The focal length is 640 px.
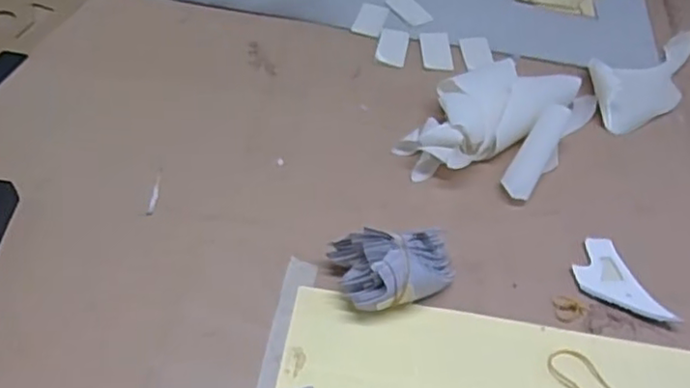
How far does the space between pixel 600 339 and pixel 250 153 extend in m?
0.322

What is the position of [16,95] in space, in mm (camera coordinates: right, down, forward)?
(-299, -90, 581)

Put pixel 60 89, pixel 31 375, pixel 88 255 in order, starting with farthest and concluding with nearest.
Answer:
pixel 60 89
pixel 88 255
pixel 31 375

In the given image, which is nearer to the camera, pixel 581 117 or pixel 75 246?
pixel 75 246

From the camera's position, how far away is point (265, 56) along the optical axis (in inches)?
25.27

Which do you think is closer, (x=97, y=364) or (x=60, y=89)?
(x=97, y=364)

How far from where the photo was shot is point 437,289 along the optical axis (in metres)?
0.476

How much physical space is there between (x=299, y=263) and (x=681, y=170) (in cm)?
37.1

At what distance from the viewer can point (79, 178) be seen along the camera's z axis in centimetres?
53.0

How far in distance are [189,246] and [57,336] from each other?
0.113 meters

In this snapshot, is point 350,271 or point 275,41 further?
point 275,41

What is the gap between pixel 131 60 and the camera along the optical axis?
24.50 inches

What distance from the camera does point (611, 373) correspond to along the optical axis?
456 millimetres

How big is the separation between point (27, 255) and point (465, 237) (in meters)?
0.342

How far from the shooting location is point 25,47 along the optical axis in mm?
616

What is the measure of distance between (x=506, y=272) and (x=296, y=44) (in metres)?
0.319

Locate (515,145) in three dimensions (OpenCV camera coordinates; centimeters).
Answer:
(15.1, -4.3, 56.4)

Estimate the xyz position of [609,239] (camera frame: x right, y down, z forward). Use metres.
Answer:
(0.219, 0.038, 0.526)

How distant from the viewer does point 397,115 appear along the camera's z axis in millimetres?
612

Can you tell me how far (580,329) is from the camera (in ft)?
1.583

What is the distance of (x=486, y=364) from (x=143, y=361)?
0.242 metres

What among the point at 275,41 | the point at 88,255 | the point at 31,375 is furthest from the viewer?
the point at 275,41

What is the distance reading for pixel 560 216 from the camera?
54.4cm
